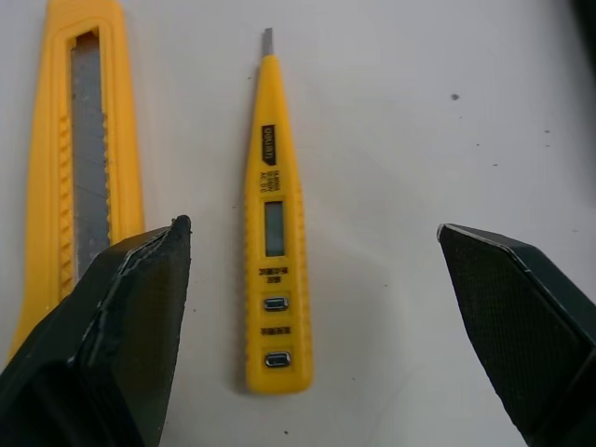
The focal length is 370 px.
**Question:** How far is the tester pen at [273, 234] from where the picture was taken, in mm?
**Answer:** 111 mm

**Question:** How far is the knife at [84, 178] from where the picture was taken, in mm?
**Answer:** 118 mm

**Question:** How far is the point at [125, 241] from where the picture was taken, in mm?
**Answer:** 77 mm

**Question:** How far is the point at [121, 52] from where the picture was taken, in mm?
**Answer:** 134 mm

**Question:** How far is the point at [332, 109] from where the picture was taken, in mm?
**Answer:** 133 mm

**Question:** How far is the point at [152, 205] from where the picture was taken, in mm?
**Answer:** 121 mm

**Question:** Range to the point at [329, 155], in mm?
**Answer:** 127 mm

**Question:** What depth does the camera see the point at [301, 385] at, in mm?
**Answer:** 100 mm

